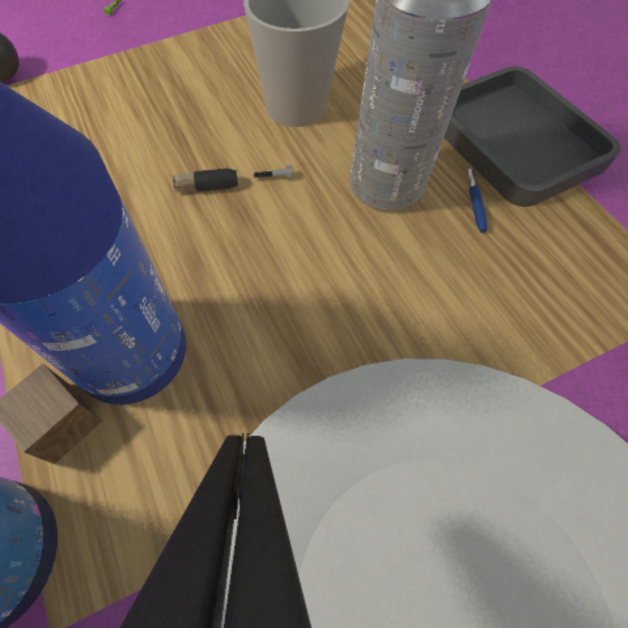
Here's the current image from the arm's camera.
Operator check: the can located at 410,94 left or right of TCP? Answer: right
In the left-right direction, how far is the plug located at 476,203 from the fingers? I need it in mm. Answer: right by 142 millimeters
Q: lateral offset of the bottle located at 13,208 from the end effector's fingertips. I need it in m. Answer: left by 0.066 meters
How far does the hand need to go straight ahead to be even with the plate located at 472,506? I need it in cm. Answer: 4.9 centimeters
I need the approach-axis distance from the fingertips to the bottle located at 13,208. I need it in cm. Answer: 0.9 centimeters
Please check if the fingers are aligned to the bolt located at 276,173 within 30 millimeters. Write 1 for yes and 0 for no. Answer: 0
